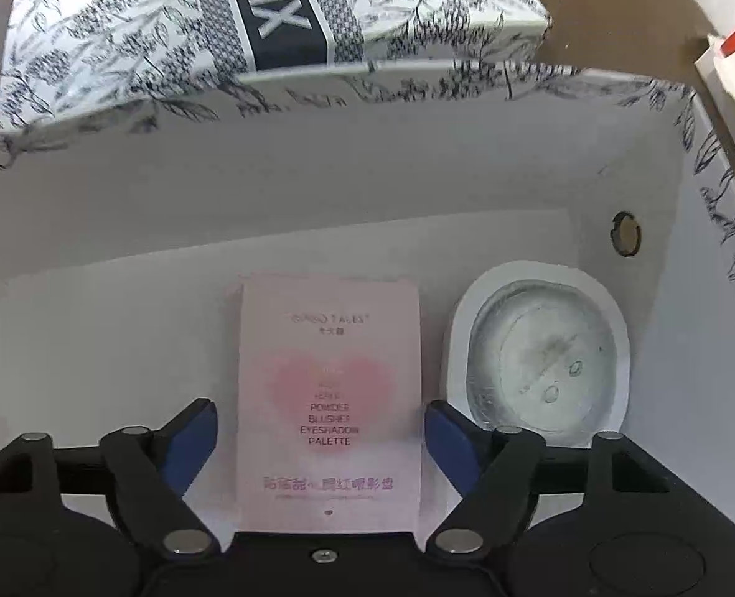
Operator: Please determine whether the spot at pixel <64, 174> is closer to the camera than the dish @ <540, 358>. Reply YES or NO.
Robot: YES
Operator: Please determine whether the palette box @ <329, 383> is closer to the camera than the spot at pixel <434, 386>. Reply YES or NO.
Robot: YES
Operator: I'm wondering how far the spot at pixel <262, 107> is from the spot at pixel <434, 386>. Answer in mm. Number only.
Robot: 126
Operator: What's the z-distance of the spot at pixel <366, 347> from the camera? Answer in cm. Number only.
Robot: 16.2
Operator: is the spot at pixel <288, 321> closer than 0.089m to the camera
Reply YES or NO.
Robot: NO
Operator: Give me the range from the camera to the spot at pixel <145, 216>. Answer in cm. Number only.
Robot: 15.6
